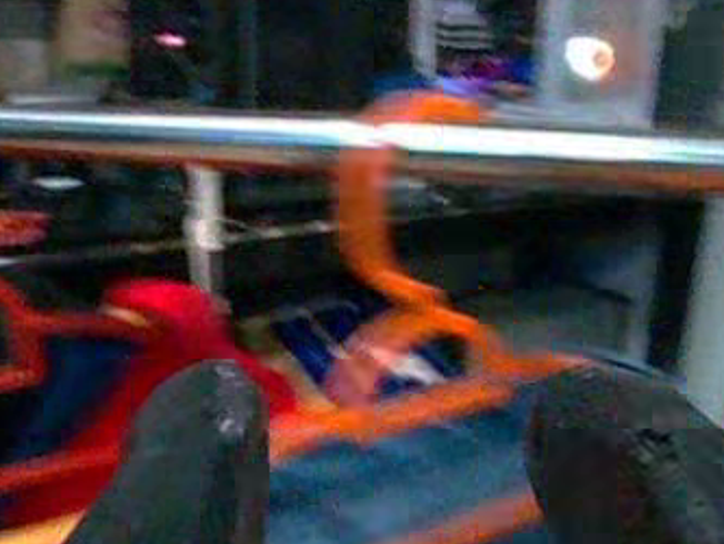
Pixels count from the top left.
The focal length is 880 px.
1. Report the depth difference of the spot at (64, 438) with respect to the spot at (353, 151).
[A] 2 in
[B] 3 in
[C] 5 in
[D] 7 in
[C] 5 in
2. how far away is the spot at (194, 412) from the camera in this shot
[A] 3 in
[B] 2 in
[A] 3 in
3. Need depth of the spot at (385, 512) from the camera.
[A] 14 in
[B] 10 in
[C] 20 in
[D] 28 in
[A] 14 in
